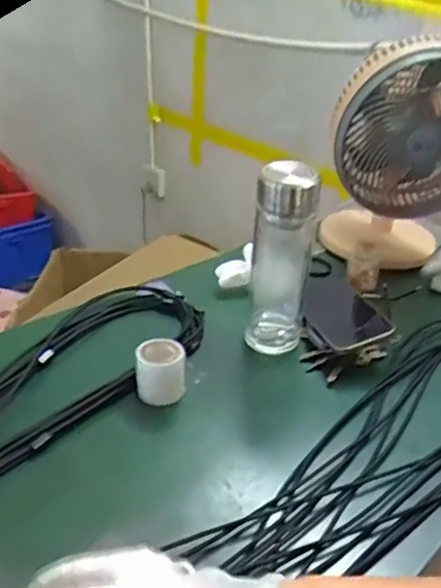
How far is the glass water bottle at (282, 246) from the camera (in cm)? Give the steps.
Endpoints: (291, 160), (273, 355)
Actual size ≈ 22.0 cm
Size in the image = √((291 - 273)² + (355 - 160)²) = 196 px
Focal length ≈ 590 px
Depth = focal length × actual size / size in the image = 590 × 22.0 / 196 = 66.2 cm
